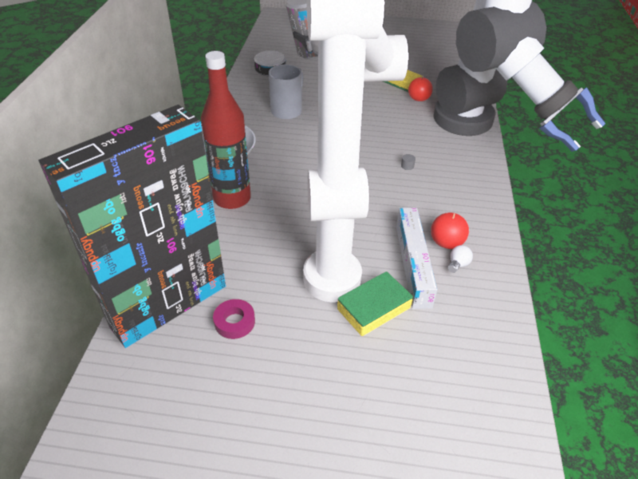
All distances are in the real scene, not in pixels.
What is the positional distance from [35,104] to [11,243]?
307mm

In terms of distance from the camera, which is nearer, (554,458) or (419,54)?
(554,458)

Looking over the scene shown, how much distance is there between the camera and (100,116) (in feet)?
4.843

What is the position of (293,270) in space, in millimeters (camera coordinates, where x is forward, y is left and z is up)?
(960, 44, -54)

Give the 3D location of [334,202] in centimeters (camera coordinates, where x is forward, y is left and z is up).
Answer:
(77.0, -2.2, 5.3)

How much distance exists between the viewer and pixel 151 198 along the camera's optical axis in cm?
71.1

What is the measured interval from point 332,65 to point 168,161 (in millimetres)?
240

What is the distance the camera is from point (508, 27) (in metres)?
0.946

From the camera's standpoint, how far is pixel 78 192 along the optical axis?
632mm

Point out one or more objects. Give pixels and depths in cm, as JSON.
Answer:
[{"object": "box", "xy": [141, 219], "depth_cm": 72.0}, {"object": "sponge", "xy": [374, 302], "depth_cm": 87.2}]

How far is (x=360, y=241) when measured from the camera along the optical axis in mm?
1014

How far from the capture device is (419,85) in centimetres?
133.2

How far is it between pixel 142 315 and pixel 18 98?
624 mm

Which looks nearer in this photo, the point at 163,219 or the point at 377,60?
the point at 163,219

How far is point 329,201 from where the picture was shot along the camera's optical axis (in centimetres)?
76.8

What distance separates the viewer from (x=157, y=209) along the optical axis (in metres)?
0.729

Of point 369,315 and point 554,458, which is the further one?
point 369,315

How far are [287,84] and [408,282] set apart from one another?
1.881 ft
